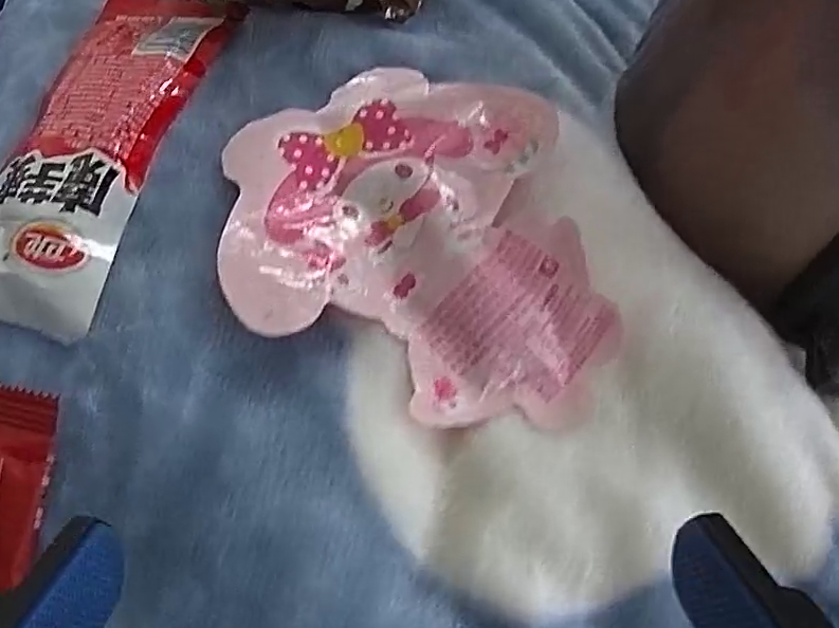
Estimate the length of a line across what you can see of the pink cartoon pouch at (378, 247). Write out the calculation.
Actual span ≈ 9.8 cm
Edges: (219, 247), (581, 247)
Span in pixels = 581 − 219 = 362 px
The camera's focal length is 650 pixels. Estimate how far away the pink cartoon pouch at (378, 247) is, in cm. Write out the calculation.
Depth = focal length × actual span / span in pixels = 650 × 9.8 / 362 = 17.6 cm
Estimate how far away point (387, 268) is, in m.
0.174
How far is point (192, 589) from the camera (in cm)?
13.7
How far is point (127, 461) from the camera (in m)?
0.149
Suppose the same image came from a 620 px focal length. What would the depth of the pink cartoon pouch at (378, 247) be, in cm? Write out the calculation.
Depth = focal length × actual span / span in pixels = 620 × 9.8 / 362 = 16.8 cm
